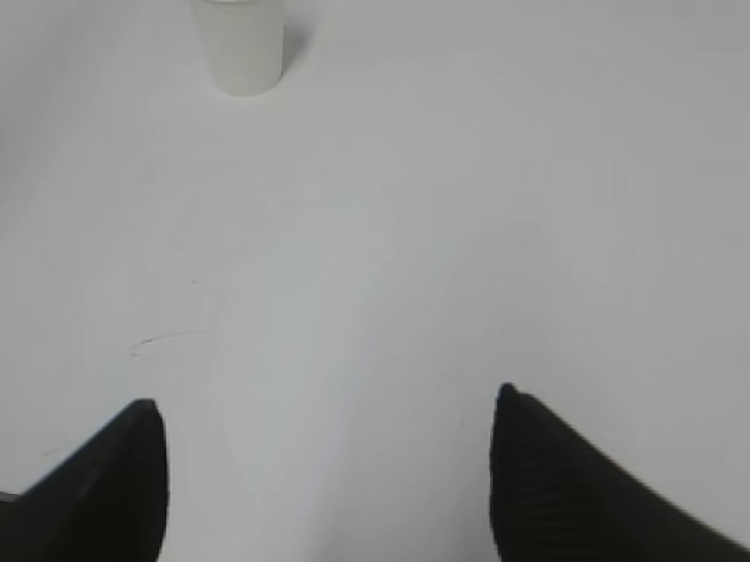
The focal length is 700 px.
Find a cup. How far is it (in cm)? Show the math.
Pixel: (239, 13)
Endpoints: (200, 37), (283, 37)
Span in the image = 283 − 200 = 83 px
Physical span ≈ 5.8 cm
Depth = focal length × physical span / span in the image = 700 × 5.8 / 83 = 48.9 cm
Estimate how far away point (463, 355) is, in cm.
38.9
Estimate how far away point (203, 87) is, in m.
0.514
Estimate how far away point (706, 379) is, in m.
0.383
